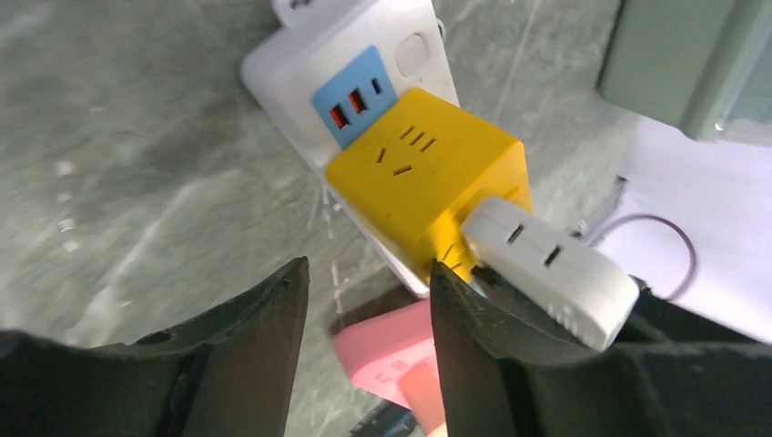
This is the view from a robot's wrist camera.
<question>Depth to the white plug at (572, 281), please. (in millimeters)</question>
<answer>The distance between the lens and the white plug at (572, 281) is 110mm.</answer>
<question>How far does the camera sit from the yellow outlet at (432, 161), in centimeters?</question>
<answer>Along the camera's viewing axis, the yellow outlet at (432, 161) is 14.3cm out.</answer>
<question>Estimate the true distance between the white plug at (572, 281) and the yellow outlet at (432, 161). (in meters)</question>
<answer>Taking depth into account, the white plug at (572, 281) and the yellow outlet at (432, 161) are 0.062m apart.</answer>
